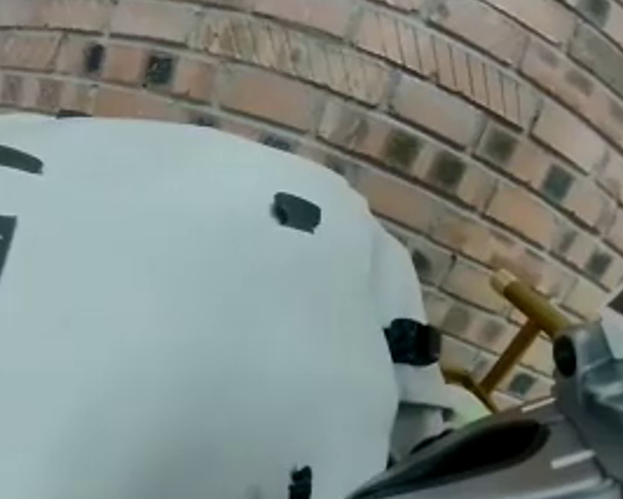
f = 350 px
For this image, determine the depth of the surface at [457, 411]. The surface at [457, 411] sits about 219 mm away.
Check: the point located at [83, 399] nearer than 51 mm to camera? no
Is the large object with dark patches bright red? No, it's white.
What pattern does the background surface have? A brick pattern
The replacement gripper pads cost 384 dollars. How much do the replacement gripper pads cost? They cost 384 dollars.
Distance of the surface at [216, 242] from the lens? Looks like 165 mm.
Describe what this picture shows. A big white object with dark patches sits in front of a brick-patterned surface, with a yellowish-brown bar-like object and part of a grey and black gripper at the lower right.
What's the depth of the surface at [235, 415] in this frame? Looks like 114 mm.
